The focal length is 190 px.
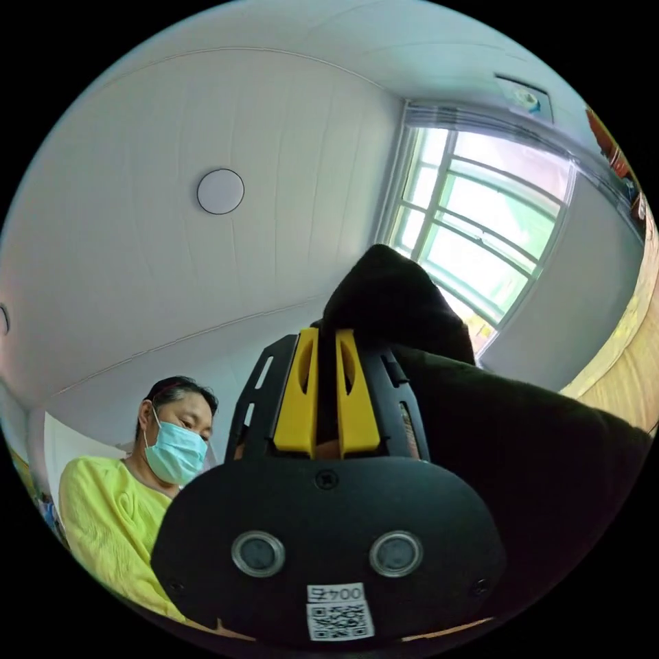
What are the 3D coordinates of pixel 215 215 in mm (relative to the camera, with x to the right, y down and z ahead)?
(-979, -1002, 1267)

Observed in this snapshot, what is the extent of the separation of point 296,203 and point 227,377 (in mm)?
1910

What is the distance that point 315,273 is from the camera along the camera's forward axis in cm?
244.4

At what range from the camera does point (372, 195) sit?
195.5 centimetres

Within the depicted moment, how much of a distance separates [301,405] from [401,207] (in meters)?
2.78

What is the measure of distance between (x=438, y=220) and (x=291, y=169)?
1.65 m

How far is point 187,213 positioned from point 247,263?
78.9 centimetres

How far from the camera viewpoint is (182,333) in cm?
184.9

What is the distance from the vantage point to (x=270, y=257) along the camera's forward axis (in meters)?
1.89

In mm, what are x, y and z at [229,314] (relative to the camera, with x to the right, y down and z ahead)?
(-1211, -243, 2090)

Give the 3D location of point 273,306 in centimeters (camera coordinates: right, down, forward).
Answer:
(-76.0, -36.7, 243.3)

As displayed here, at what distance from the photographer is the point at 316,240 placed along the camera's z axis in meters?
2.07

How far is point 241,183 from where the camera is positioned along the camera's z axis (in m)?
1.18

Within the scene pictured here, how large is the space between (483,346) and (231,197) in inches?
110.61

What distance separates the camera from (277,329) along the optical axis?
235.1 cm

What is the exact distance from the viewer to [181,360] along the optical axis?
179.3 centimetres

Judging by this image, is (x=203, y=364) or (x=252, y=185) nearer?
(x=252, y=185)

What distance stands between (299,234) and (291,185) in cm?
54.1

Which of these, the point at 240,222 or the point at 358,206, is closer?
the point at 240,222

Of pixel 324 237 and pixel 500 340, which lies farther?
pixel 324 237

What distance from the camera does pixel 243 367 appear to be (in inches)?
77.36
